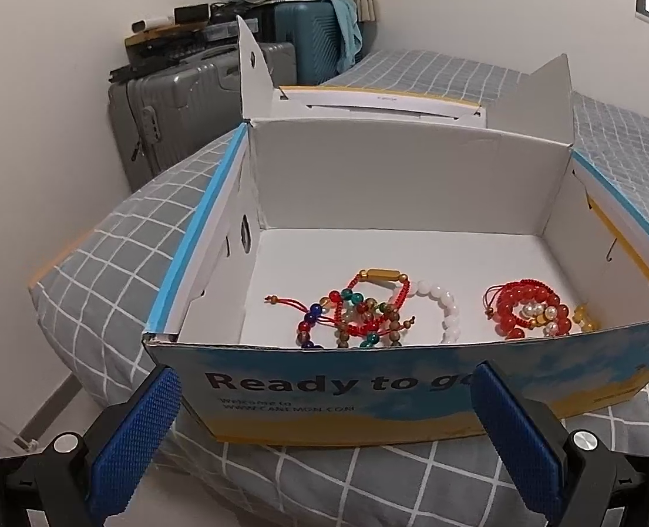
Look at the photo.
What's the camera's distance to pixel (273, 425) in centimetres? I'd estimate 18.2 centimetres.
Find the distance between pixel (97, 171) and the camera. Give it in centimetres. I'd say 72.6 centimetres.
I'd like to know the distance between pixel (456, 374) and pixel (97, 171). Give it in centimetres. Just about 88.3 centimetres.
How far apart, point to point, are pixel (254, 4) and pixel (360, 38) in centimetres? approx 41.7 centimetres
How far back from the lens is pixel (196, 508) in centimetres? Close to 62.9 centimetres.
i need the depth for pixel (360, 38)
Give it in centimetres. The camera is 105.4 centimetres from pixel (360, 38).
